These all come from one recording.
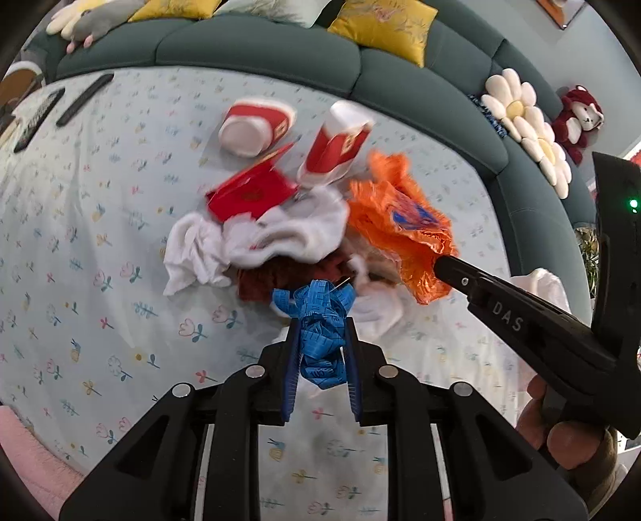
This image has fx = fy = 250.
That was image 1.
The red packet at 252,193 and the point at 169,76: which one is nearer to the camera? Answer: red packet at 252,193
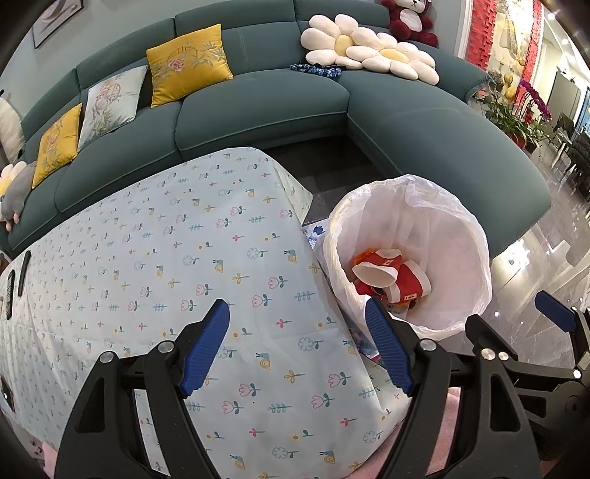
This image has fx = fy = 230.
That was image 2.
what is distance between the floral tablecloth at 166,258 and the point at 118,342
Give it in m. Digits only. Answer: 0.152
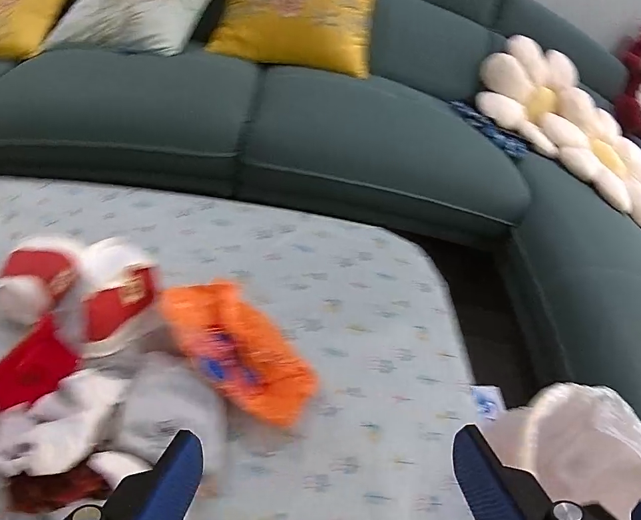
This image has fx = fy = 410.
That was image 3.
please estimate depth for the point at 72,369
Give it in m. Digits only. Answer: 0.283
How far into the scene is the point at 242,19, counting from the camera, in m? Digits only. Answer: 0.984
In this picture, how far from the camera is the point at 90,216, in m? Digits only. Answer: 0.413
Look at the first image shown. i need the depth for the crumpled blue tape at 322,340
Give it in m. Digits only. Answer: 0.111
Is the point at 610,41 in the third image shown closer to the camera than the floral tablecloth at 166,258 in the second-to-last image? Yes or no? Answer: No
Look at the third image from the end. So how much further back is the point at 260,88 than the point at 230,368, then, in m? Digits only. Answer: 0.149
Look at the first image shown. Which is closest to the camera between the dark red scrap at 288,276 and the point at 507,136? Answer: dark red scrap at 288,276
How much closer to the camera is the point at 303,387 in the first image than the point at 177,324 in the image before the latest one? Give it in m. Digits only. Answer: 0.065
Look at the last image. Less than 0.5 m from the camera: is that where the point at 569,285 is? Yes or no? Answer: No
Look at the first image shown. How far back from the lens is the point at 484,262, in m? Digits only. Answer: 0.314
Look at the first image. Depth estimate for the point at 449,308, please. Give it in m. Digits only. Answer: 0.258
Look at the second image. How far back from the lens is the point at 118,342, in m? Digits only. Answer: 0.224
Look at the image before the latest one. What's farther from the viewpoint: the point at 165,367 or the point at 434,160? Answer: point at 434,160
